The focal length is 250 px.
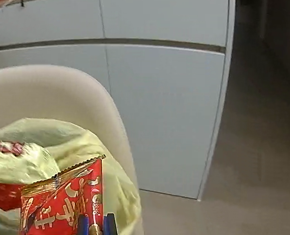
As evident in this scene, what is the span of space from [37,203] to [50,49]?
2.939ft

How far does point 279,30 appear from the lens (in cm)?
272.5

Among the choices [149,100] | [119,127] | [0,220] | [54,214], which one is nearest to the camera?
[54,214]

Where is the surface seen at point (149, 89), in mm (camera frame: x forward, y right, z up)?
(953, 19, 105)

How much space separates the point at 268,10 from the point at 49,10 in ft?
10.676

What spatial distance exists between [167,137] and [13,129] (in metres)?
0.770

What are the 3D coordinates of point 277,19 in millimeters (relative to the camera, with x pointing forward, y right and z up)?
(2792, 1756, 1318)

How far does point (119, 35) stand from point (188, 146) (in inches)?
21.02

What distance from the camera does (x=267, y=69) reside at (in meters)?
2.732

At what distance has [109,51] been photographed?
2.930 ft

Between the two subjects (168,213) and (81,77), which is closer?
(81,77)

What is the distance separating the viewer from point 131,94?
0.982m

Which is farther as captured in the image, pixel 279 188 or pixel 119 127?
pixel 279 188

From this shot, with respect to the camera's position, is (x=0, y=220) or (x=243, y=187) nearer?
(x=0, y=220)

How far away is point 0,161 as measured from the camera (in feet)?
0.718

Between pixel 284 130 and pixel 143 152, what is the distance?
126.7cm

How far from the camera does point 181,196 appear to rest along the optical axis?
1257mm

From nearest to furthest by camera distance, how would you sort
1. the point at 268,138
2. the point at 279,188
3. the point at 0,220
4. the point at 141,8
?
the point at 0,220 → the point at 141,8 → the point at 279,188 → the point at 268,138

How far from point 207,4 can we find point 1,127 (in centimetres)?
68.6

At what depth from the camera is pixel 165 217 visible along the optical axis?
1.157 metres

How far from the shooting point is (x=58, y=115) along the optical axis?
372mm

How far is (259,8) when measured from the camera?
3181 millimetres

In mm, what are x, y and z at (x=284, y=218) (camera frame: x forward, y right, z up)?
(1131, 777, -489)
